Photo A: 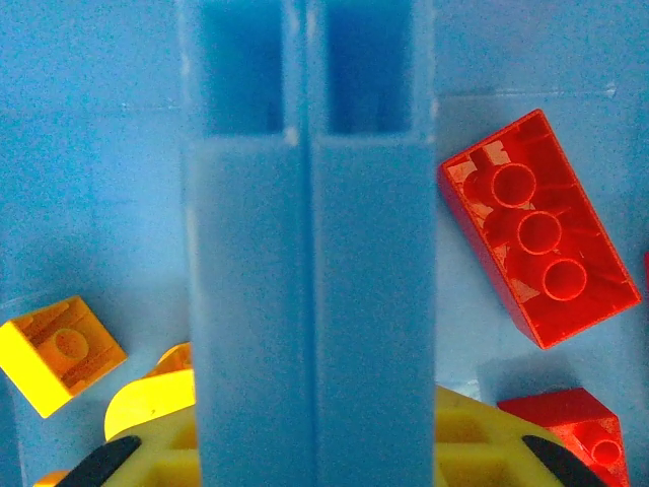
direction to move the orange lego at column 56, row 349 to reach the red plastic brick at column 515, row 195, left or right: right
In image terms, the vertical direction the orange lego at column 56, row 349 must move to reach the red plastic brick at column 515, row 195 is up.
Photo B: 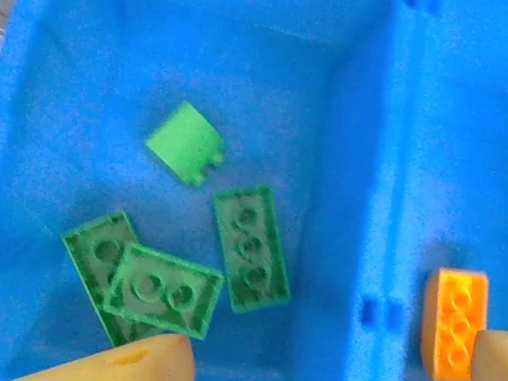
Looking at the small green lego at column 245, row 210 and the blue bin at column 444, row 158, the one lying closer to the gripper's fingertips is the small green lego.
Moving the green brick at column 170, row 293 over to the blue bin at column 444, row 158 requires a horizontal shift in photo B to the right.
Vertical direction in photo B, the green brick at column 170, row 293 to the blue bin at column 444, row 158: up.
